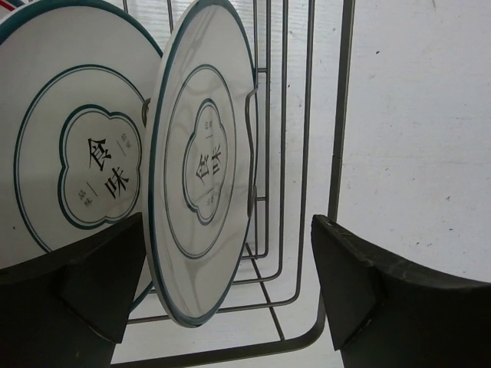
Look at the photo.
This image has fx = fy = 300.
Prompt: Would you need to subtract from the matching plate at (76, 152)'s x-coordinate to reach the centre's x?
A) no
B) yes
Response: A) no

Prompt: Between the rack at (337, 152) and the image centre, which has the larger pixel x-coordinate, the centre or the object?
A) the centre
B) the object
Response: B) the object

